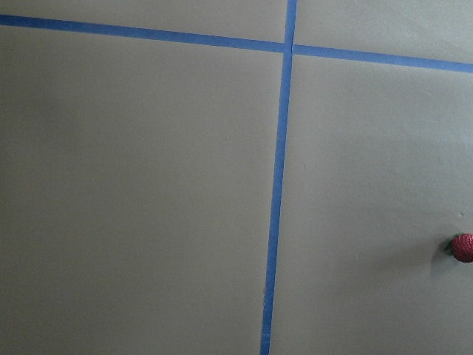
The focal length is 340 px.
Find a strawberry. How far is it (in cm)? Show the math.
Position in the image: (460, 245)
Opposite edges: (458, 234), (458, 259)
Size in the image = 259 - 234 = 25 px
True size ≈ 2.7 cm
Distance from the camera = focal length * true size / size in the image = 340 * 2.7 / 25 = 36.7 cm
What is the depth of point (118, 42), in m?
0.338
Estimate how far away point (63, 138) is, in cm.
33.7
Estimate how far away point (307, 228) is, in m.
0.362
